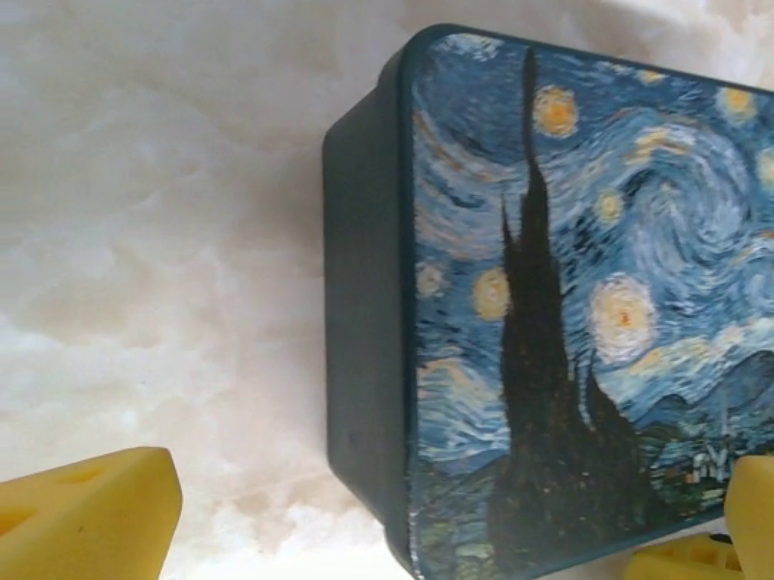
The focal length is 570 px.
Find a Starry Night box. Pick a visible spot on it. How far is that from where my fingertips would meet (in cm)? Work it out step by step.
Where the fingertips would meet: at (454, 481), depth: about 9.4 cm
Starry Night box: at (591, 255), depth: about 14.1 cm
Ahead = object depth - fingertip depth = 14.1 - 9.4 = 4.7 cm
Right of the fingertips: about 3.5 cm
Down from the fingertips: about -3.9 cm
Straight-line distance = sqrt(ahead^2 + right^2 + down^2) = sqrt(4.7^2 + 3.5^2 + (-3.9)^2) = 7.0 cm
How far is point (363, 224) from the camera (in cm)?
14.4
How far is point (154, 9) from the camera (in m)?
0.163
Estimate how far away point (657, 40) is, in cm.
25.8
